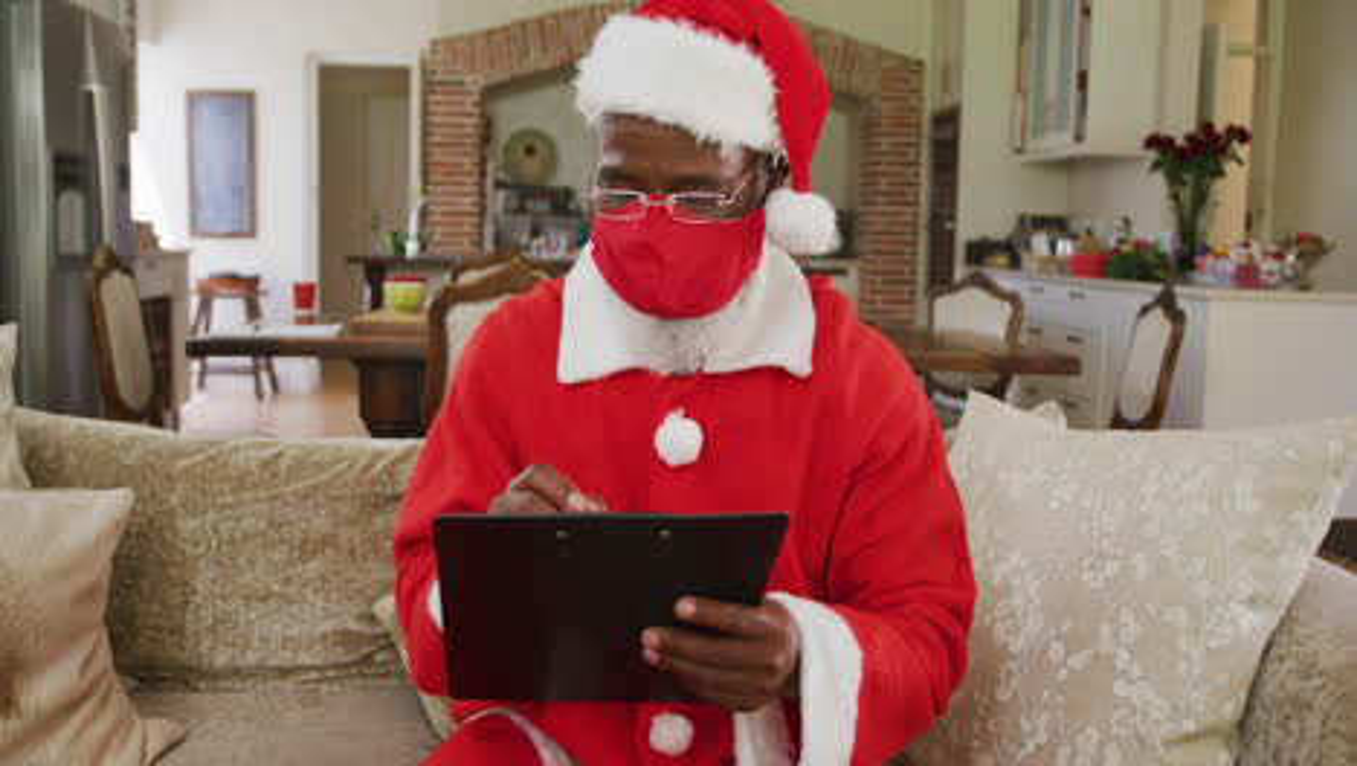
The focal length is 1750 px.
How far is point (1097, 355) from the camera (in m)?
4.608
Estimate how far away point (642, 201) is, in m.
1.396
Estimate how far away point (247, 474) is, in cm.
184.1
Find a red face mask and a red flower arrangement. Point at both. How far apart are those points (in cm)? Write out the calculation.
Red face mask: at (677, 262), depth: about 140.4 cm
Red flower arrangement: at (1196, 175), depth: about 439.1 cm
Gap in the image plane: about 136.9 cm
Depth gap = 439.1 - 140.4 = 298.7 cm
Distance = sqrt(gap in the image plane^2 + depth gap^2) = sqrt(136.9^2 + 298.7^2) = 328.6 cm
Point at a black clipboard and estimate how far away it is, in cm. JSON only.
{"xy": [584, 596], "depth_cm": 126.2}
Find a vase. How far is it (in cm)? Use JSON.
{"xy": [1190, 224], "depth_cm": 444.6}
